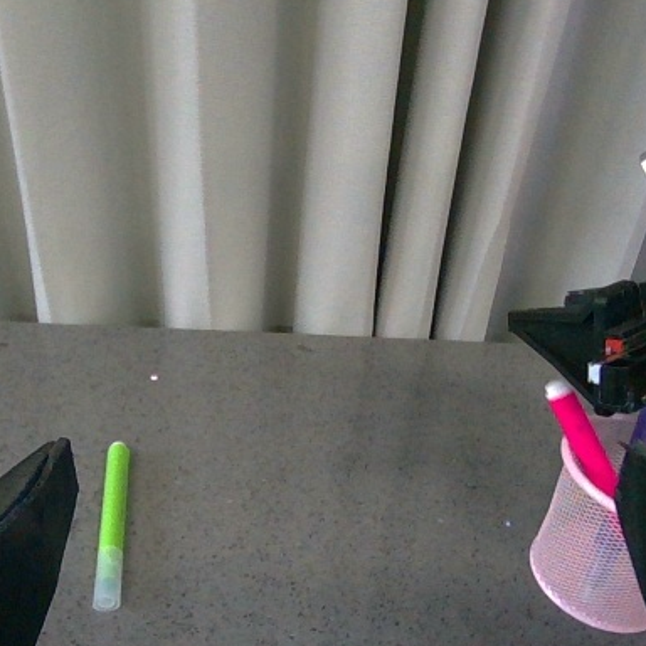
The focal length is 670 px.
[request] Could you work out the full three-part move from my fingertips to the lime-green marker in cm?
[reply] left by 11.5, down by 25.4, forward by 23.6
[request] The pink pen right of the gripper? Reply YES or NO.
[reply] YES.
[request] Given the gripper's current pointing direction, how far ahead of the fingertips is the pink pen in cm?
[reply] 20.4
